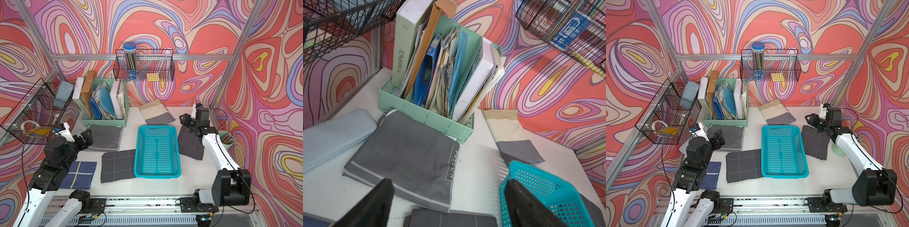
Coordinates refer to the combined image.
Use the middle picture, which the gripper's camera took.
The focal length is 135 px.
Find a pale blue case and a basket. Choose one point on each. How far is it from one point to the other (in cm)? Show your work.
Pale blue case: at (318, 142), depth ≈ 31.7 cm
Basket: at (547, 186), depth ≈ 45.0 cm
Gap in the image plane ≈ 66.0 cm
Depth gap = 45.0 − 31.7 = 13.3 cm
Straight-line distance = √(gap in the image plane² + depth gap²) = √(66.0² + 13.3²) = 67.3 cm
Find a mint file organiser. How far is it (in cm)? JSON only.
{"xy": [437, 119], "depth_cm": 44.4}
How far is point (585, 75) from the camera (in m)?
0.545
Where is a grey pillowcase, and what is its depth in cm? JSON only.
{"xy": [406, 156], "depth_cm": 40.0}
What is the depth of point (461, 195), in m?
0.391
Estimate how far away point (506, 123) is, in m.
0.655
